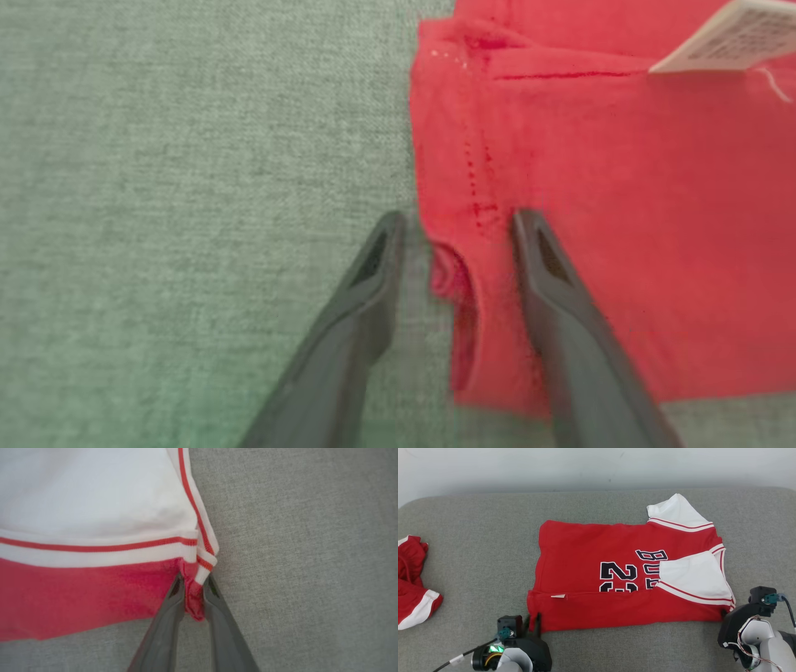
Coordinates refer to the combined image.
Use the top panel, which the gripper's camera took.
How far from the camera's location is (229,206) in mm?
100

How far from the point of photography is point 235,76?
11.2cm

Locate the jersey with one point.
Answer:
(738, 229)

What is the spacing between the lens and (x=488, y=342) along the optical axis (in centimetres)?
8.8

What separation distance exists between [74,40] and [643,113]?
0.146m

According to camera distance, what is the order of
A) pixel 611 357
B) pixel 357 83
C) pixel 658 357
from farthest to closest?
pixel 357 83, pixel 658 357, pixel 611 357

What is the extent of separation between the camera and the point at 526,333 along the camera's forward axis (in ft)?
0.285

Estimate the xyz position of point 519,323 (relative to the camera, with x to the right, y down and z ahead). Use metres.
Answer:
(0.026, 0.021, 0.090)

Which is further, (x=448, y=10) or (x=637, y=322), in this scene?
(x=448, y=10)

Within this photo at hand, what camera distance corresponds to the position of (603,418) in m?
0.061

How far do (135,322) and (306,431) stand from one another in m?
0.049

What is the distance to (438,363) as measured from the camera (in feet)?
0.294

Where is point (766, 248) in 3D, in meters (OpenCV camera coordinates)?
(0.088, 0.006, 0.093)

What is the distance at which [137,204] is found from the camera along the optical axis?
10.1 cm

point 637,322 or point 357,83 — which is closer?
point 637,322

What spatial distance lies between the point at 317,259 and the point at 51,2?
0.342 feet

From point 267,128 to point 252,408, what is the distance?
0.198 feet

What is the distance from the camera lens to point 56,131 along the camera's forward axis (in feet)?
0.352
